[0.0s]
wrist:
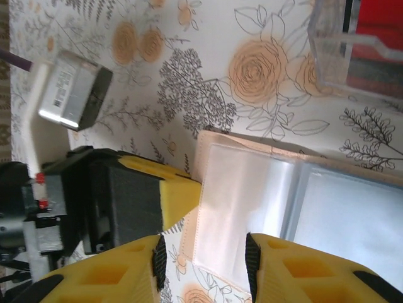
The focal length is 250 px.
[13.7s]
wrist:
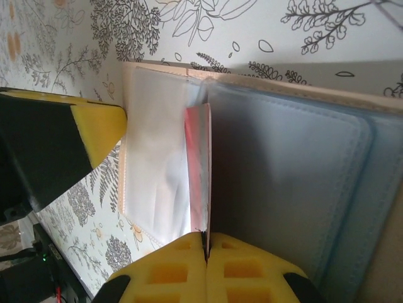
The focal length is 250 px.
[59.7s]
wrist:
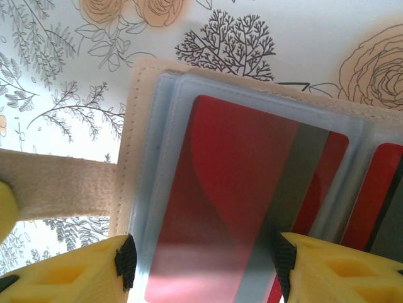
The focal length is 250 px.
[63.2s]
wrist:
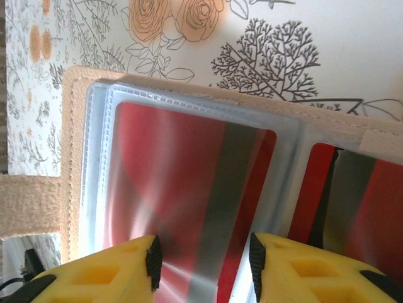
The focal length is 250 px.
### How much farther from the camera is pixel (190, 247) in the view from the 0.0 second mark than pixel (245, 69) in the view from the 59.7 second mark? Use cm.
10.5 cm.

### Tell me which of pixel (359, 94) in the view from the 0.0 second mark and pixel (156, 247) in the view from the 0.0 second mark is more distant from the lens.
Pixel (359, 94) in the view from the 0.0 second mark.

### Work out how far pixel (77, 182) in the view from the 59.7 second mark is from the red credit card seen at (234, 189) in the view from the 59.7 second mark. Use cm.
5.5 cm.

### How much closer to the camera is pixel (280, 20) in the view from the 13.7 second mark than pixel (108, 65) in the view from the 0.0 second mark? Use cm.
17.4 cm.

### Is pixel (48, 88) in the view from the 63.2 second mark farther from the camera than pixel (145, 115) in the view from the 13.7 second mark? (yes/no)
Yes.

